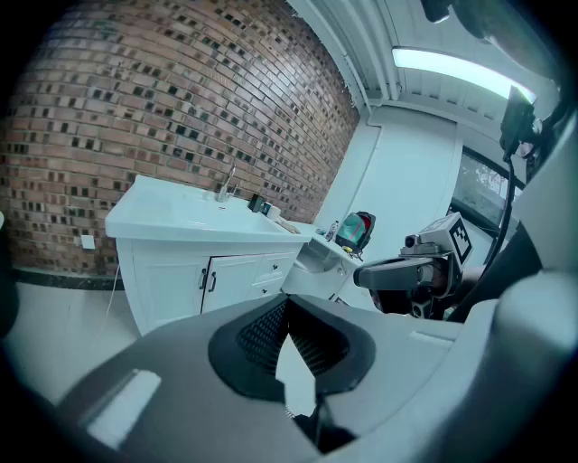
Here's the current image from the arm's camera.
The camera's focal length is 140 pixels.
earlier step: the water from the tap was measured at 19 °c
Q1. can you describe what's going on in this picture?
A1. it's a wide fisheye view of a room with a brick-patterned wall and a white cabinet with a basin and faucet on top. a dark gripper is in the foreground, and there's some other equipment with a black and white square marker on the right. a bright light runs along the ceiling.

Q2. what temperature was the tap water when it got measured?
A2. 19 °c

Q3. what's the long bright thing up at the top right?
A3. it's a light on the ceiling.

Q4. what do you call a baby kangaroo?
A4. a joey

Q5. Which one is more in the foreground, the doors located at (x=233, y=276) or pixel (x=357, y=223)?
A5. doors located at (x=233, y=276)

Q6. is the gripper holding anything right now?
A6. no, it doesn't look like it's gripping anything.

